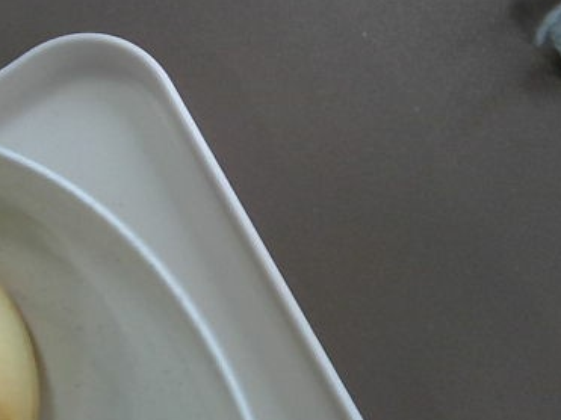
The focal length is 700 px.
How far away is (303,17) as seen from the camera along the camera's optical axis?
0.698 ft

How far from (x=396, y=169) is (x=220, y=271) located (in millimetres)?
59

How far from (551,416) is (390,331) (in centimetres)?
4.4

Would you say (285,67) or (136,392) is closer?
(136,392)

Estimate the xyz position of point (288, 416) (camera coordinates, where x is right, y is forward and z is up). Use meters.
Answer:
(0.002, 0.196, -0.057)

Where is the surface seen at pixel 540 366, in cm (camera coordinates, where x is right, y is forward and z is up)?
(6.7, 18.9, -4.0)

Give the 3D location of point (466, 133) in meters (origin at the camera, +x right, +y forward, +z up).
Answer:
(0.052, 0.200, 0.021)

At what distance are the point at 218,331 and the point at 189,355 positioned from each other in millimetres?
27

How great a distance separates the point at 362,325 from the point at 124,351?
0.214 ft

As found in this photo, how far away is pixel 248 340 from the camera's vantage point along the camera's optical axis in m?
0.201

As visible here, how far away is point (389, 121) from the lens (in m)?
0.204

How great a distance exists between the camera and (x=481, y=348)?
19.2 centimetres

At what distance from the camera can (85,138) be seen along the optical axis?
0.715 ft

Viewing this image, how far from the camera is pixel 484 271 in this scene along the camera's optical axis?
0.638ft

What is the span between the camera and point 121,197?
0.699 feet

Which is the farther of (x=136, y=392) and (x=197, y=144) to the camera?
(x=197, y=144)

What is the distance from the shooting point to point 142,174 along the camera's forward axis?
0.698ft

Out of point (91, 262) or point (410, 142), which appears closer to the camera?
point (91, 262)

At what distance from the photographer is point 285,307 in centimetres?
19.8

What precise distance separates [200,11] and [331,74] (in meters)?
0.048
